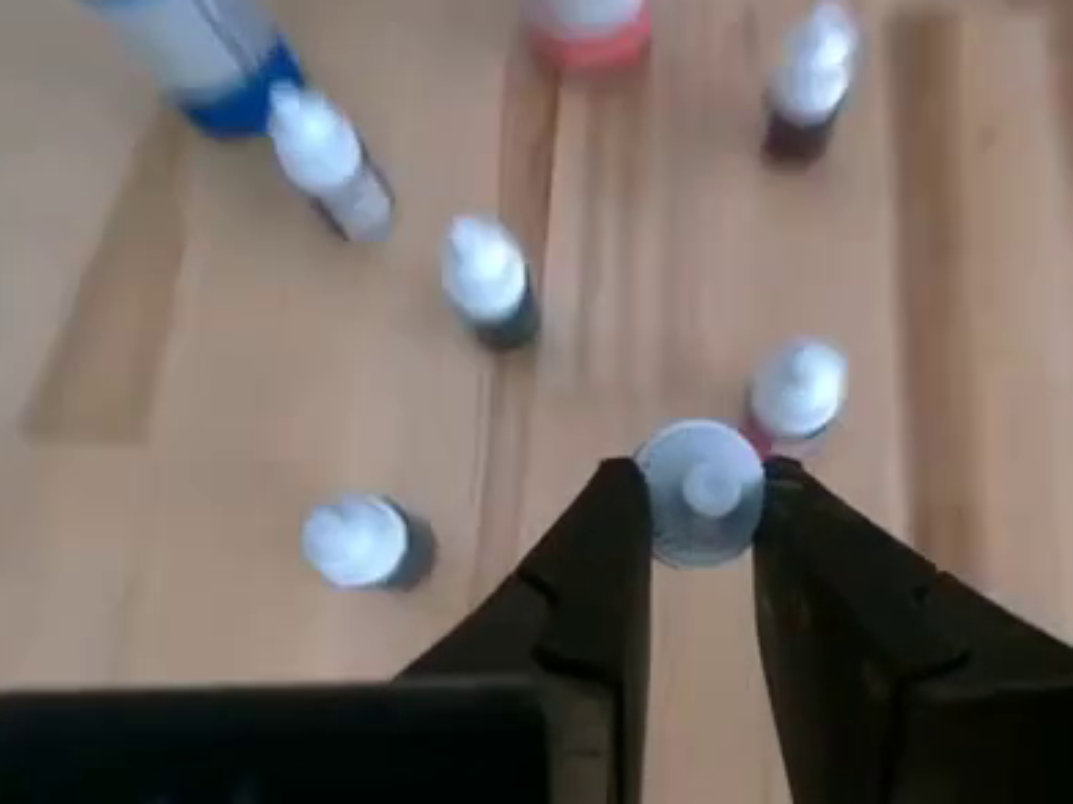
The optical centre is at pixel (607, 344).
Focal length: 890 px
Report the vector from the camera to the small bottle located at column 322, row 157 as three numbers in centimeters, with axes x right, y down, z forward.

[-6.6, -4.1, 19.5]

